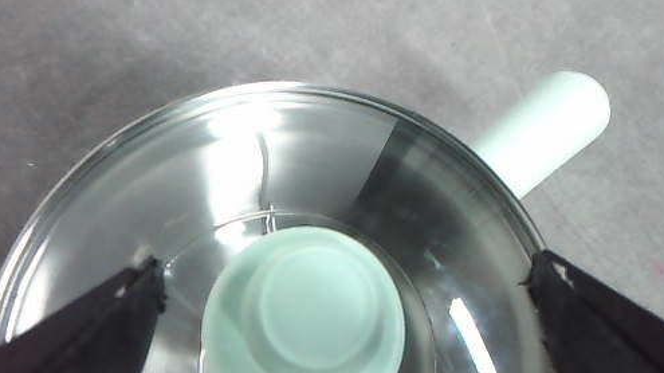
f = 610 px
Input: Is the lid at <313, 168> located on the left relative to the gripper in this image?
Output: yes
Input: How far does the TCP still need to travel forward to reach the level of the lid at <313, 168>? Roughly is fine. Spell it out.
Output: nine centimetres
